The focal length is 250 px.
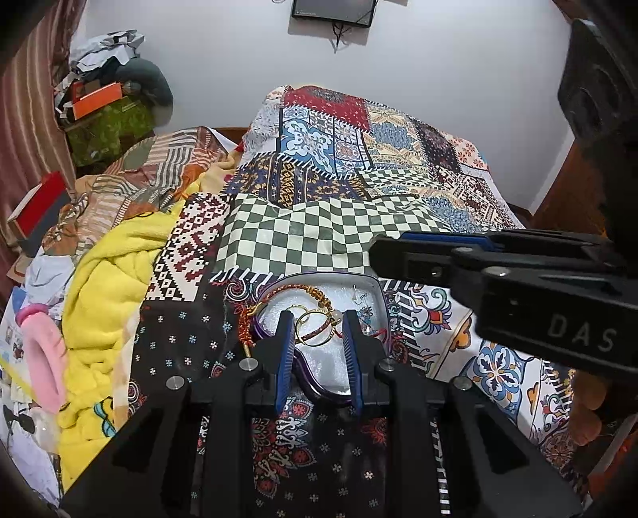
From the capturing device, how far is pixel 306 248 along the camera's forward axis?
0.234 metres

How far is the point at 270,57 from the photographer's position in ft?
3.188

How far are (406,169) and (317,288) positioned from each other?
0.416 m

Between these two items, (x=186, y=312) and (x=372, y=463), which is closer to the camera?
(x=372, y=463)

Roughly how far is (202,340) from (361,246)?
168mm

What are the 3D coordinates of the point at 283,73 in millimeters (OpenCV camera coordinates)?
(-200, -997, 1052)

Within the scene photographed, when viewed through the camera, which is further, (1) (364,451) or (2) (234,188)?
(2) (234,188)

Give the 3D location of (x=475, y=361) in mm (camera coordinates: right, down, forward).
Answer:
(147, 99, 182)

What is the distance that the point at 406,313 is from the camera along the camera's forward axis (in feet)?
0.686

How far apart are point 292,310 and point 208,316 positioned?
0.222ft

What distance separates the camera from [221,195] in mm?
281

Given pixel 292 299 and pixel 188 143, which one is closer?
pixel 292 299

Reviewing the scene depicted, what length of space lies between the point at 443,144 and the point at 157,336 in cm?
79.8

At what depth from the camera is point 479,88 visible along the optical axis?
3.309ft

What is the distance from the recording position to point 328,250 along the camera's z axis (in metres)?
0.237

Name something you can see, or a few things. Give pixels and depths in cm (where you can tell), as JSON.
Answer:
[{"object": "purple-rimmed tray", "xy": [376, 288], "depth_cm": 18.9}, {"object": "red-and-gold cord", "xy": [273, 291]}, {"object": "yellow blanket", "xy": [112, 287], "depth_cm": 20.9}, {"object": "pink pouch", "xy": [40, 351]}, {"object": "gold bangle", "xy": [300, 325]}, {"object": "patchwork bedspread", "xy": [327, 235], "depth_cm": 24.2}]

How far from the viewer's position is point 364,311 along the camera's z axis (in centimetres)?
17.8

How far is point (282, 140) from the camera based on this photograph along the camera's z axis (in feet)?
1.416
